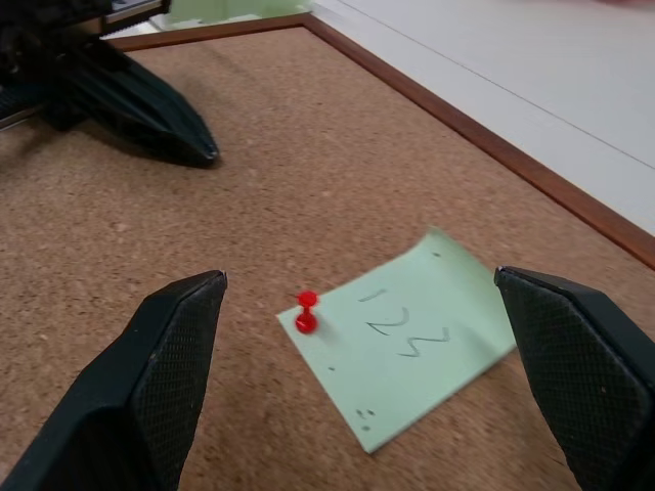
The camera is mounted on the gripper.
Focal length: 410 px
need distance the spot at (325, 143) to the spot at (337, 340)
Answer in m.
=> Approximately 0.113 m.
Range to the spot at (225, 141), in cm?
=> Somewhere near 20.1 cm.
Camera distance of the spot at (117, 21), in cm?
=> Around 18.3 cm.
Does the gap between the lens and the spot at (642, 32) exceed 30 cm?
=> yep
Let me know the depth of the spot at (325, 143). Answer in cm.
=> Estimated at 20.7 cm.
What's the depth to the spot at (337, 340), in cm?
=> Maybe 13.1 cm.
